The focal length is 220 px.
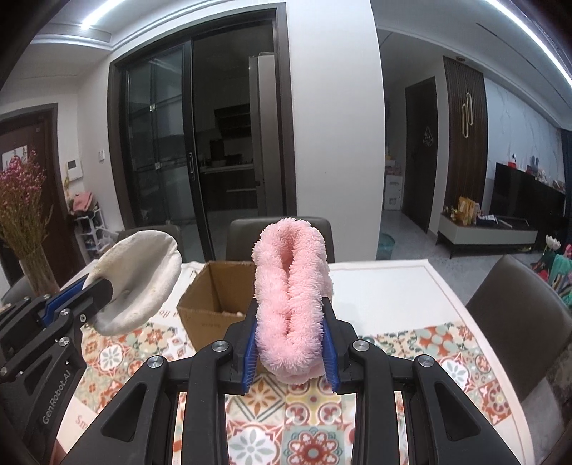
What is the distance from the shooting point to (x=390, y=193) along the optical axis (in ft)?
10.702

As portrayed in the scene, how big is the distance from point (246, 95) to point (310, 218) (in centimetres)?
314.5

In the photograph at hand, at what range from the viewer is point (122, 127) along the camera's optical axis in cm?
127.6

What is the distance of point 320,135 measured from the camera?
1229mm

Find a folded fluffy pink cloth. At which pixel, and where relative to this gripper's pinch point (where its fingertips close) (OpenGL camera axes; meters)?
[291, 297], offset (0.000, 0.012, 0.026)

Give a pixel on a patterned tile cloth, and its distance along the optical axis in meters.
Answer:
(411, 351), 0.356 meters

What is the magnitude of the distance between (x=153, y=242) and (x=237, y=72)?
11.825 feet

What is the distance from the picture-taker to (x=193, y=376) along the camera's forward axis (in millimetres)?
60

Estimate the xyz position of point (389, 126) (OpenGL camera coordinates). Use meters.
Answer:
(1.711, 2.055, -3.091)

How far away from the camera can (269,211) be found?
170.4cm

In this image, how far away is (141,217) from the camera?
5.536ft

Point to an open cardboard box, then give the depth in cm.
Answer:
[215,304], 43.5 cm

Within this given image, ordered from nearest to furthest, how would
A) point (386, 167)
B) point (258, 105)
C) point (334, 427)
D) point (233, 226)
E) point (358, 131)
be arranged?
point (334, 427) → point (233, 226) → point (358, 131) → point (258, 105) → point (386, 167)

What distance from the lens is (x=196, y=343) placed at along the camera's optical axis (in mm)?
322

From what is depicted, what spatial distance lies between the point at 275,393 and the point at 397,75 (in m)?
3.957

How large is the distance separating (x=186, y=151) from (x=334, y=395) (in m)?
1.659

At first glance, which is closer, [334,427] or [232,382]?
[232,382]

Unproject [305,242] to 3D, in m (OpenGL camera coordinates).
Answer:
(0.009, 0.002, -0.121)

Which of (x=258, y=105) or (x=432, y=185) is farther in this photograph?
(x=432, y=185)

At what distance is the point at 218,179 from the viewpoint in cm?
329.7
